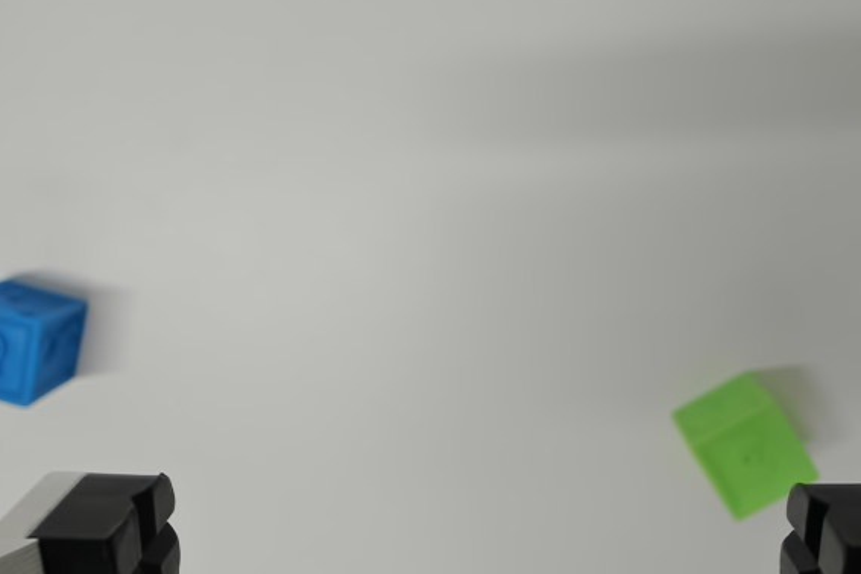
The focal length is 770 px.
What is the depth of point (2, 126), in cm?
46.2
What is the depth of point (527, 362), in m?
0.480
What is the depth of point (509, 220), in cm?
46.4
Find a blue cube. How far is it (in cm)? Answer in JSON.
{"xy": [37, 340], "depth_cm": 43.4}
